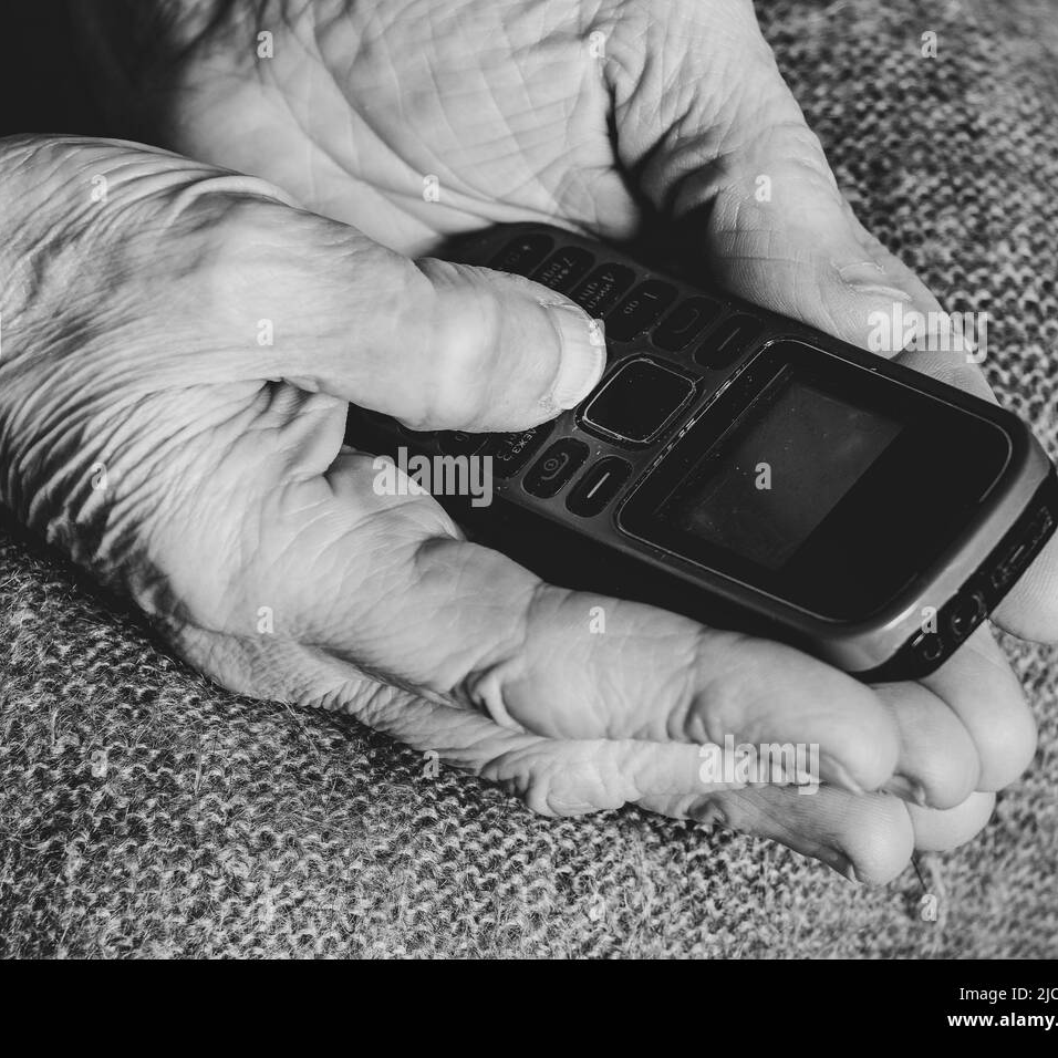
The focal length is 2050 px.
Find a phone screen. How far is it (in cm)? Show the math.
Position in the image: (779, 473)
Endpoints: (691, 532), (874, 412)
Apparent size = √((874 − 691)² + (532 − 412)²) = 219 px
Actual size ≈ 3.2 cm
Distance from the camera = focal length × actual size / apparent size = 2050 × 3.2 / 219 = 30.0 cm
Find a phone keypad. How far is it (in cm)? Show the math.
Position in the image: (624, 384)
Endpoints: (527, 491), (671, 283)
Apparent size = √((671 − 527)² + (491 − 283)²) = 253 px
Actual size ≈ 3.8 cm
Distance from the camera = focal length × actual size / apparent size = 2050 × 3.8 / 253 = 30.8 cm
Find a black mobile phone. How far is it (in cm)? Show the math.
Position in the image: (750, 473)
Endpoints: (354, 410), (1027, 559)
Apparent size = √((1027 − 354)² + (559 − 410)²) = 689 px
Actual size ≈ 10.0 cm
Distance from the camera = focal length × actual size / apparent size = 2050 × 10.0 / 689 = 29.8 cm
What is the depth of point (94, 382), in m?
0.29
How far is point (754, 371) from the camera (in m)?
0.31
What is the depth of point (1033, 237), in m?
0.36
